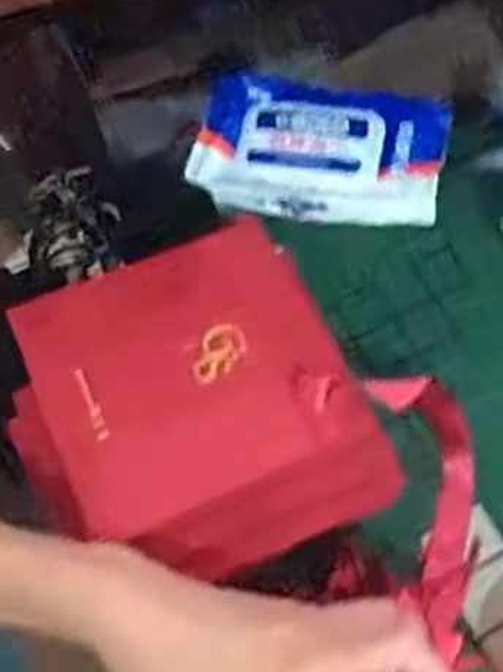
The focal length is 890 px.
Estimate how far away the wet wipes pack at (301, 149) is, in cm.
60.3
